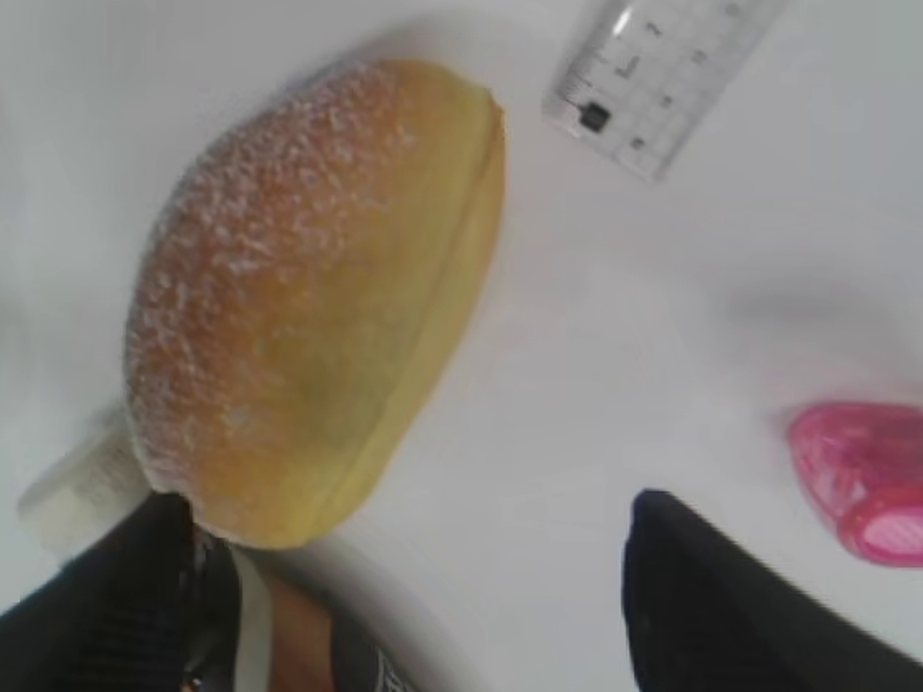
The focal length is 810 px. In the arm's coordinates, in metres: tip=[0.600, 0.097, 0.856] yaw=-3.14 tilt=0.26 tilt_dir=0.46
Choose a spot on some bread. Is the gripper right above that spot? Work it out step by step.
Bread: pixel (311, 297)
Spot straight below the gripper: (490, 304)
Error right in the image ≈ -0.024 m
Error up in the image ≈ 0.026 m
Image right, in the arm's axes = (cos(yaw), sin(yaw)) = (cos(-3.14), sin(-3.14)) = (-1.000, -0.002)
Image up, in the arm's axes = (-sin(yaw), cos(yaw)) = (0.002, -1.000)
Move = error right × image right + error up × image up = -0.024 × (-1.000, -0.002) + 0.026 × (0.002, -1.000) = (0.024, -0.026) m
New position = tip + move = (0.600, 0.097) + (0.024, -0.026) = (0.624, 0.071) m
Distance to move = √(0.024² + (-0.026)²) = 0.035 m
Lined up (within 0.02 m)? 0.035 ≥ 0.02, so no
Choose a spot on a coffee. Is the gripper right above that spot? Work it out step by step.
Coffee: pixel (311, 681)
Spot straight below the gripper: (490, 304)
Error right in the image ≈ -0.034 m
Error up in the image ≈ -0.092 m
Image right, in the arm's axes = (cos(yaw), sin(yaw)) = (cos(-3.14), sin(-3.14)) = (-1.000, -0.002)
Image up, in the arm's axes = (-sin(yaw), cos(yaw)) = (0.002, -1.000)
Move = error right × image right + error up × image up = -0.034 × (-1.000, -0.002) + (-0.092) × (0.002, -1.000) = (0.034, 0.092) m
New position = tip + move = (0.600, 0.097) + (0.034, 0.092) = (0.634, 0.189) m
Distance to move = √(0.034² + 0.092²) = 0.098 m
Lined up (within 0.02 m)? 0.098 ≥ 0.02, so no
